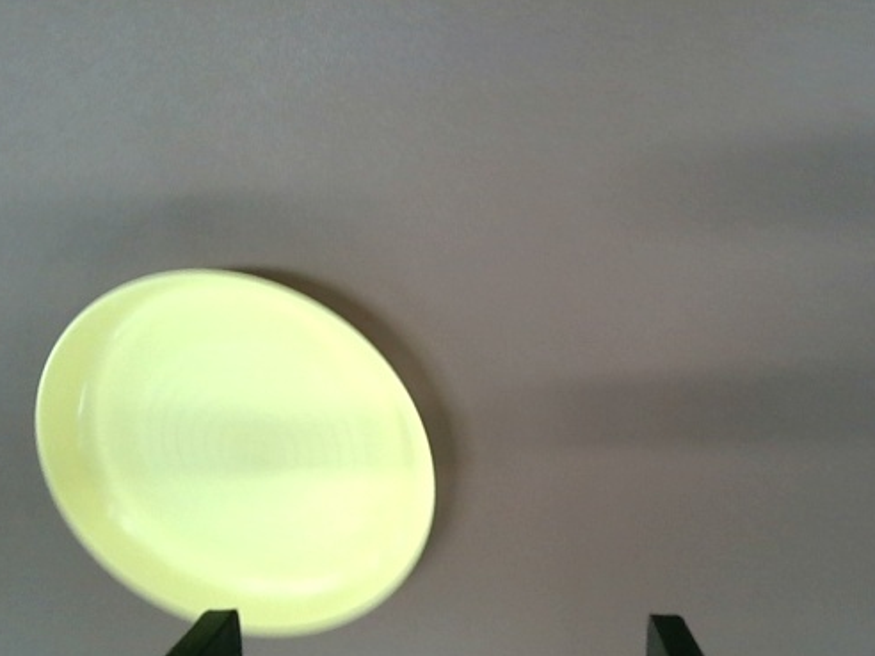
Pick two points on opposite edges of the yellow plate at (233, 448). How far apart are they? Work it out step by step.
True size ~ 18.5 cm
Opposite edges: (37, 402), (433, 498)
Size in the image = sqrt((433 - 37)**2 + (498 - 402)**2) = 407 px
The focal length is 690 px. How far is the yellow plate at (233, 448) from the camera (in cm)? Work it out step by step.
Depth = focal length * true size / size in the image = 690 * 18.5 / 407 = 31.4 cm
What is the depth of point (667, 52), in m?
0.25
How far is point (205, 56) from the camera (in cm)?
26.4
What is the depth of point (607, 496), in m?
0.32
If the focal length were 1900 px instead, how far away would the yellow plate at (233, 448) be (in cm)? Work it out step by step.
Depth = focal length * true size / size in the image = 1900 * 18.5 / 407 = 86.4 cm
